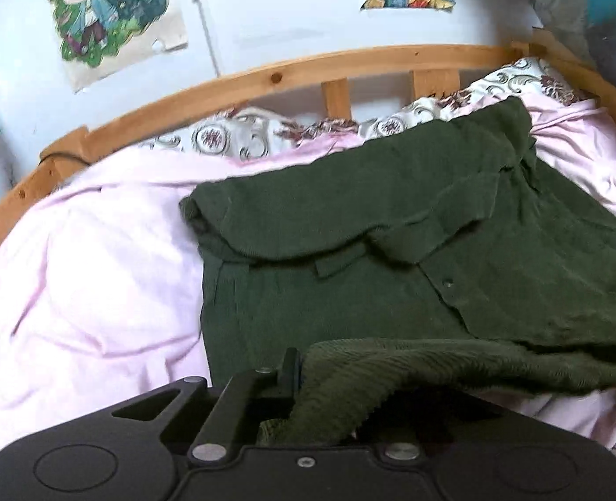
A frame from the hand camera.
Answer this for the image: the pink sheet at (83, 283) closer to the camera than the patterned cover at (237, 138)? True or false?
true

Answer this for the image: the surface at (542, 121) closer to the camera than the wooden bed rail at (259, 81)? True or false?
true

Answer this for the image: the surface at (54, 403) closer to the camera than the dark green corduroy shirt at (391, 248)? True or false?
true

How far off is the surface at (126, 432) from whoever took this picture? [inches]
Roughly 2.3 inches.

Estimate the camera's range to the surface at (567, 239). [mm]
It's about 327 millimetres away.

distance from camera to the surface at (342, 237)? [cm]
The depth is 34.6 centimetres.

